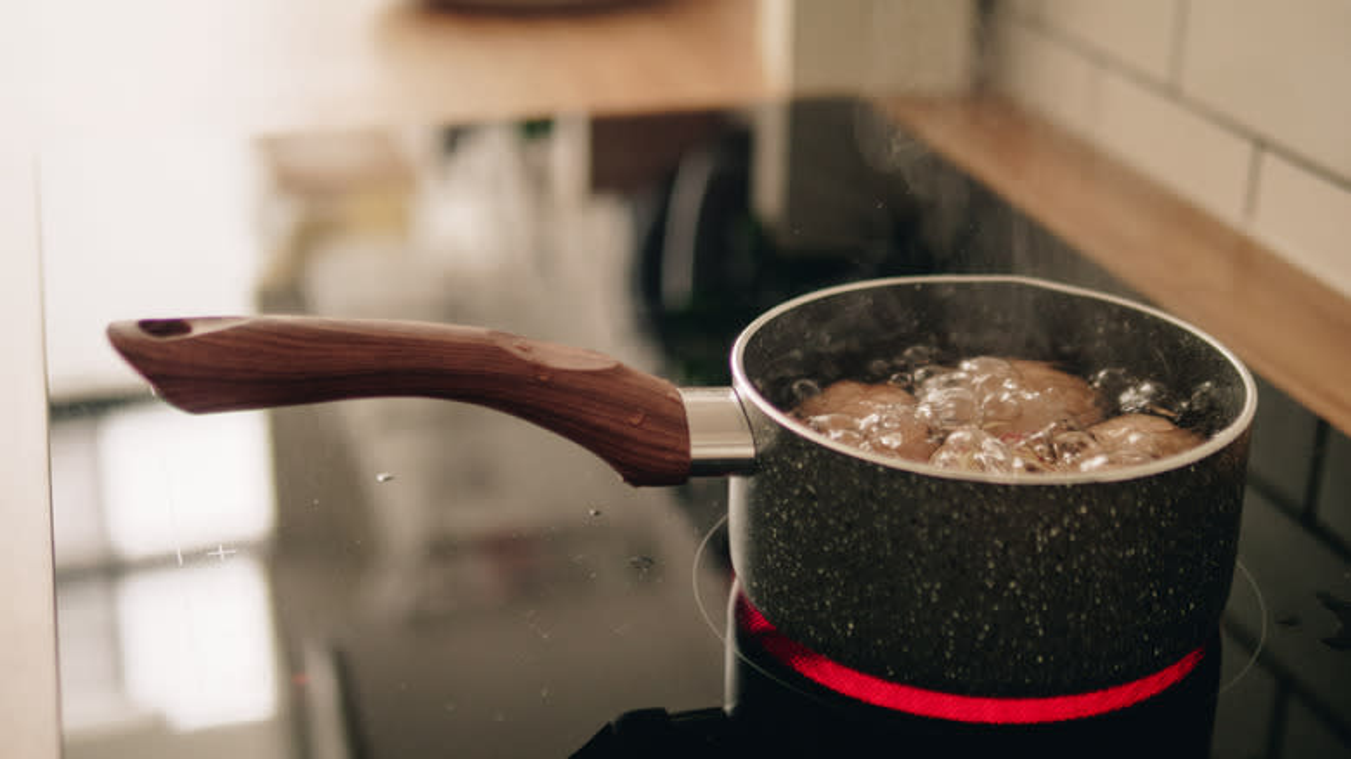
How far away does the saucepan at [828, 493] sit from the point where this was shot? Use a full sentence.
In camera coordinates, the saucepan at [828, 493] has a depth of 63.9cm.
what depth is the pot rim at [996, 477] at
Use a full sentence.
The image puts the pot rim at [996, 477] at a depth of 61.4cm.
Find the depth of the wooden pot handle at [414, 368]. Use a full sentence.
The distance from the camera to the wooden pot handle at [414, 368] comes out to 66.7cm.
Are the camera and the red glowing burner ring at [951, 700] more than 28cm apart?
yes
